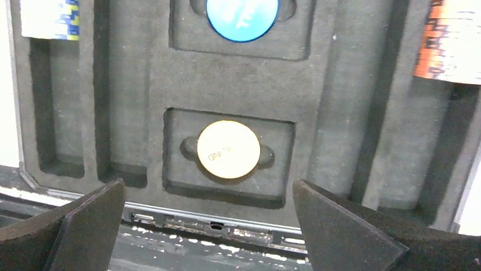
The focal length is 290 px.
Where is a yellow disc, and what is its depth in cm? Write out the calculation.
Position in the image: (229, 148)
Edges: (205, 127), (250, 172)
Apparent size = √((250 − 205)² + (172 − 127)²) = 64 px
Real size ≈ 4.9 cm
Depth = focal length × real size / apparent size = 290 × 4.9 / 64 = 22.2 cm
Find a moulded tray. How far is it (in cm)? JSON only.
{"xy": [226, 76], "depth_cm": 19.4}
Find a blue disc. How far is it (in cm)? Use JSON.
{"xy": [242, 3], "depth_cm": 19.8}
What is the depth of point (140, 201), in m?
0.228
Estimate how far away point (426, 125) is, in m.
0.207
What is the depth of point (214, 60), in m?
0.192
